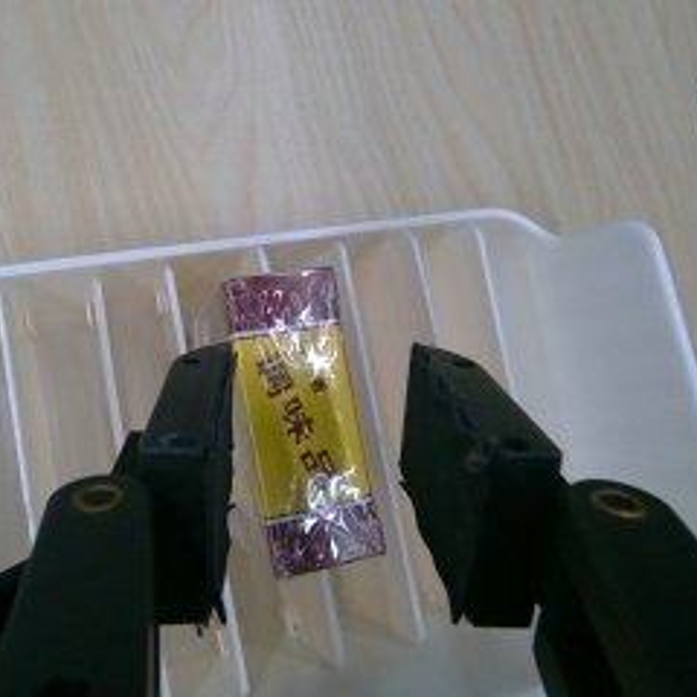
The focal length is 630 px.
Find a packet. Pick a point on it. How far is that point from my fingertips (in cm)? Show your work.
Where the fingertips would meet: pixel (307, 385), depth ≈ 11.2 cm
Packet: pixel (283, 309), depth ≈ 12.4 cm
Ahead = object depth − fingertip depth = 12.4 − 11.2 = 1.2 cm
Right of the fingertips ≈ -0.4 cm
Down from the fingertips ≈ -1.4 cm
Straight-line distance = √(ahead² + right² + down²) = √(1.2² + (-0.4)² + (-1.4)²) = 1.9 cm
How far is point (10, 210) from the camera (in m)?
0.240
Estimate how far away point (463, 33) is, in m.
0.295
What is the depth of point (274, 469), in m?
0.123
